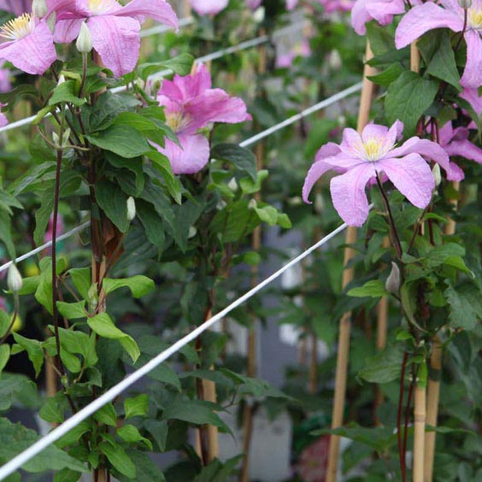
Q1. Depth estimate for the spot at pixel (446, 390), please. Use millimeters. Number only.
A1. 1487

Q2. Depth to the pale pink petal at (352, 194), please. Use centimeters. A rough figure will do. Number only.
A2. 109

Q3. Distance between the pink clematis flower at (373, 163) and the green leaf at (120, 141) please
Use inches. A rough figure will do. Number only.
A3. 8

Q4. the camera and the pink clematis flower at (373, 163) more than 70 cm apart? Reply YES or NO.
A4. YES

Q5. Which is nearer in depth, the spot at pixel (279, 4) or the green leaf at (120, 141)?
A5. green leaf at (120, 141)

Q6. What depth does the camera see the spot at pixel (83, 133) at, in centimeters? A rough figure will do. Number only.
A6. 108

